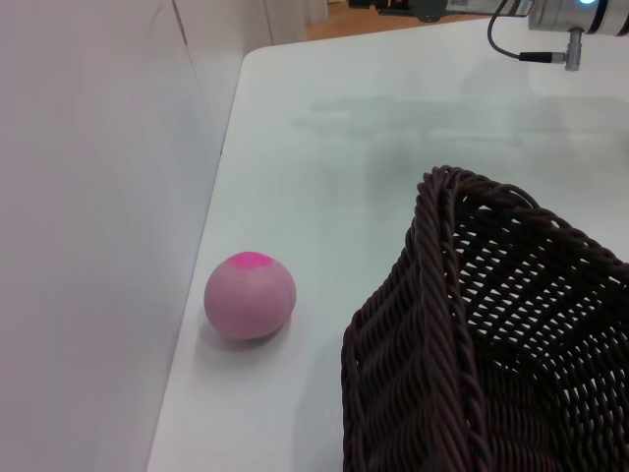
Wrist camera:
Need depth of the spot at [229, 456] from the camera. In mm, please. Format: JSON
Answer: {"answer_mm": 375}
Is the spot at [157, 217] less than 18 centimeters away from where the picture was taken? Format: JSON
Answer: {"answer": false}
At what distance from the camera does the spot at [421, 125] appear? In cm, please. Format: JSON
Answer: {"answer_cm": 58.3}
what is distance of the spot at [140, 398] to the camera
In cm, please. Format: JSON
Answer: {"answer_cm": 37.4}
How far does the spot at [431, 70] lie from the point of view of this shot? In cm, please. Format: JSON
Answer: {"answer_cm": 64.8}
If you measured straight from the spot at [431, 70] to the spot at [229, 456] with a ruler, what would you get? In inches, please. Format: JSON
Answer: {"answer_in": 18.0}
